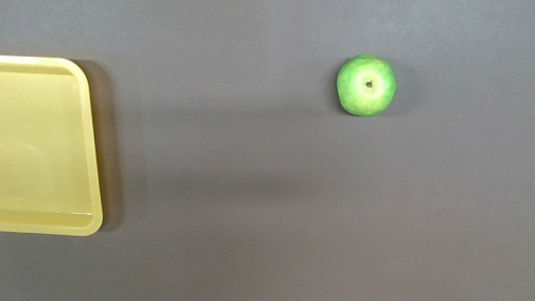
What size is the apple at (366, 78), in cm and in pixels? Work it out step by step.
Actual size ≈ 7.5 cm
Edges: (366, 55), (366, 115)
Size in pixels = 115 − 55 = 60 px
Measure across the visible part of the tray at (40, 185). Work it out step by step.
Actual size ≈ 26.4 cm
Edges: (41, 58), (41, 232)
Size in pixels = 232 − 58 = 174 px
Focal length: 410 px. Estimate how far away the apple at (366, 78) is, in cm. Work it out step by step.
Distance = focal length × actual size ÷ size in pixels = 410 × 7.5 ÷ 60 = 51.2 cm
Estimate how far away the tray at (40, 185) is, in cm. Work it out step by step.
Distance = focal length × actual size ÷ size in pixels = 410 × 26.4 ÷ 174 = 62.2 cm
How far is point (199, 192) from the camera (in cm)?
61.9
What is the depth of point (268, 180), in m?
0.61
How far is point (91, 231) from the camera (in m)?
0.62
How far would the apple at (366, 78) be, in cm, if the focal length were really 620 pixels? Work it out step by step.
Distance = focal length × actual size ÷ size in pixels = 620 × 7.5 ÷ 60 = 77.5 cm
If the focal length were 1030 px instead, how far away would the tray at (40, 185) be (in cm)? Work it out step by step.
Distance = focal length × actual size ÷ size in pixels = 1030 × 26.4 ÷ 174 = 156.3 cm
